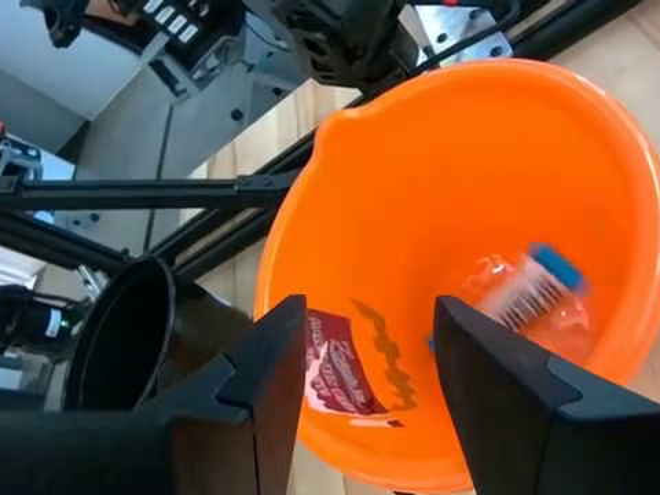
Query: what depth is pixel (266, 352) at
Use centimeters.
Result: That's 7.6 cm.
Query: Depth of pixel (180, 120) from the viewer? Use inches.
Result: I'd say 123.8 in.
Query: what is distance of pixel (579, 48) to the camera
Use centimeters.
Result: 31.2 cm.
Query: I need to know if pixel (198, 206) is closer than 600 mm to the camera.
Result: Yes.
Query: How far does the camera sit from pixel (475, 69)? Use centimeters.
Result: About 18.1 cm from the camera.
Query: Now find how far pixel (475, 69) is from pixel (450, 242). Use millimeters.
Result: Straight line: 116 mm.
